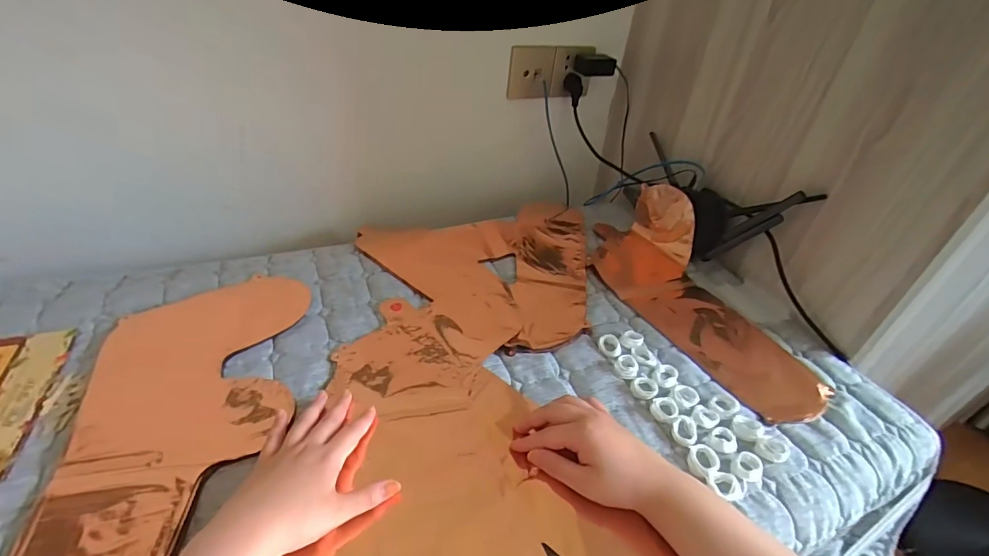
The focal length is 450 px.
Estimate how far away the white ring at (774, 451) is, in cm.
47.4
